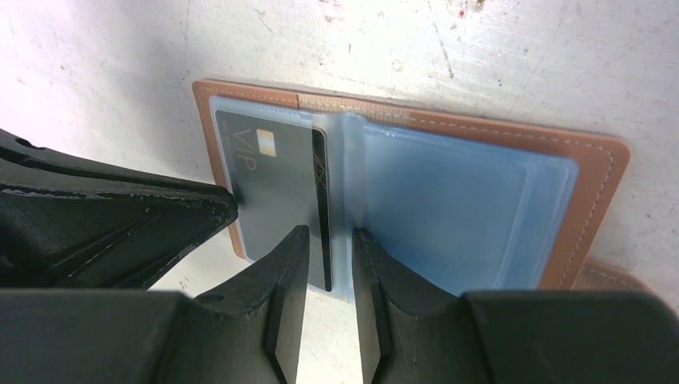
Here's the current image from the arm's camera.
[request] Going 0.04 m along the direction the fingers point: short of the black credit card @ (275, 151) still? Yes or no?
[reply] no
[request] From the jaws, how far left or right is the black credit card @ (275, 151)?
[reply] 0.022 m left, approximately.
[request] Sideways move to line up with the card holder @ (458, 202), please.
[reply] Something like 0.043 m right.
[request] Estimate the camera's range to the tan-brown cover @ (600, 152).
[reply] Close to 0.091 m.
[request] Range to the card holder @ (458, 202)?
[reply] It's about 0.114 m away.
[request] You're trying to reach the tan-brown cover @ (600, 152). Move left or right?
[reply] My answer: right.
